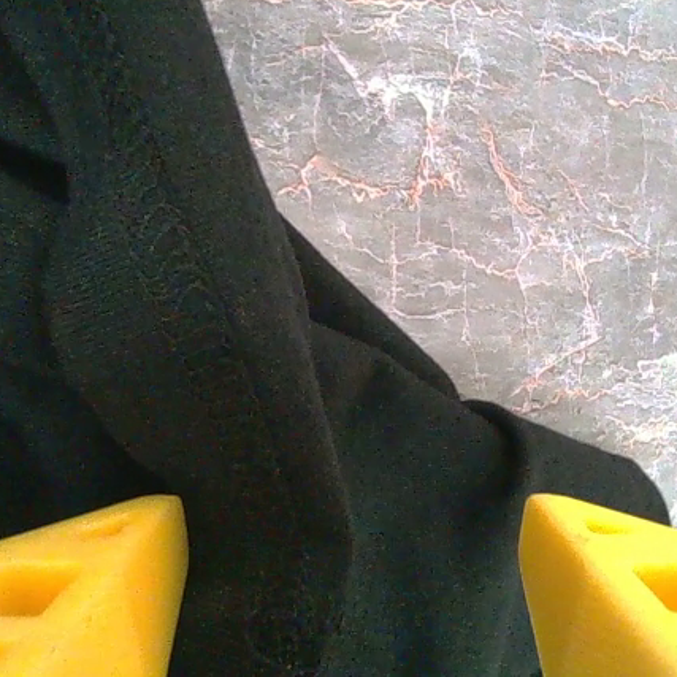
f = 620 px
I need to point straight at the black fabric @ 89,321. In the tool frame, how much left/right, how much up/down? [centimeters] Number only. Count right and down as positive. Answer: (-3.9, -2.9)
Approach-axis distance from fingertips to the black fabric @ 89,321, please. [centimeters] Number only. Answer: 1.0
